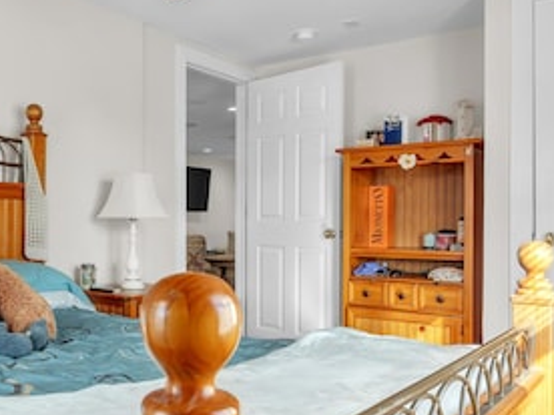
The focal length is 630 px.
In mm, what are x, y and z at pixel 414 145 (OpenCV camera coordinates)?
(783, -360, 3995)

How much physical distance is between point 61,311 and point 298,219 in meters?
2.24

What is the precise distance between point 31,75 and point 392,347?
7.72 feet

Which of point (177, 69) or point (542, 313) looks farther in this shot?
point (177, 69)

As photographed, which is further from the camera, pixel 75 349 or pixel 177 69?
pixel 177 69

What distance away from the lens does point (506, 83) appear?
11.9ft

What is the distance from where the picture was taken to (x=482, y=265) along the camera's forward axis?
377 cm

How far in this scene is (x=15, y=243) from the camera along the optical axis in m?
2.89

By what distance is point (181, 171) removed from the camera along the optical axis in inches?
163

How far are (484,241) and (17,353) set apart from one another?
267 centimetres

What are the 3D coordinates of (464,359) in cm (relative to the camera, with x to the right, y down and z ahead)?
(34, 29, 126)

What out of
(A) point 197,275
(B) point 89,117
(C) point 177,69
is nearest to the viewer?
(A) point 197,275

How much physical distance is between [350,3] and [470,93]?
1.10 metres

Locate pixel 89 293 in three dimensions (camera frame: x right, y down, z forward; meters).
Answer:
(-1.01, 0.46, 3.24)

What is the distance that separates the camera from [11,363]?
5.40 ft

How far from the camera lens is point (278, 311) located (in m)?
4.53

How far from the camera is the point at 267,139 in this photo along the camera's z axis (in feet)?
15.2

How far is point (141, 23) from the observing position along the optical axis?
154 inches

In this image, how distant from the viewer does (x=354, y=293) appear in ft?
13.7

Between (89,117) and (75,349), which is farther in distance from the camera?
(89,117)

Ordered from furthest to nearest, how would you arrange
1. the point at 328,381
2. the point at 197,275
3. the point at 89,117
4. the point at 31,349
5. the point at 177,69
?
the point at 177,69, the point at 89,117, the point at 31,349, the point at 328,381, the point at 197,275

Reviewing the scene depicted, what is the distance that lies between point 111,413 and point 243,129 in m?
3.97

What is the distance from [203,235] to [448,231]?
624 centimetres
